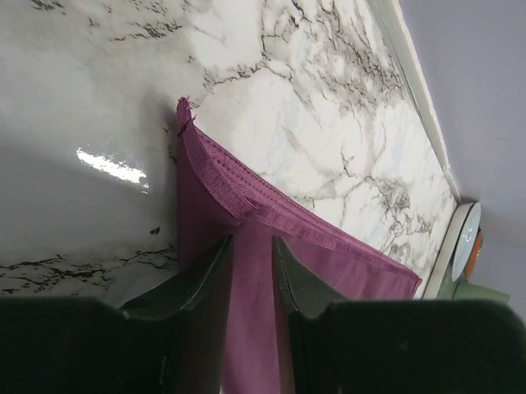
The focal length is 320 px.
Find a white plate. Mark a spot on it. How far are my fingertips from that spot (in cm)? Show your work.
Where the fingertips would meet: at (251, 241), depth ≈ 14.9 cm
White plate: at (470, 229), depth ≈ 58.7 cm
Ahead = object depth - fingertip depth = 58.7 - 14.9 = 43.8 cm
Right of the fingertips ≈ 38.4 cm
Down from the fingertips ≈ 3.4 cm
Distance = √(ahead² + right² + down²) = √(43.8² + 38.4² + 3.4²) = 58.3 cm
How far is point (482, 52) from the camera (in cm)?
23.1
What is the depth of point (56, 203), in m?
0.095
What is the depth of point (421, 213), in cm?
39.5
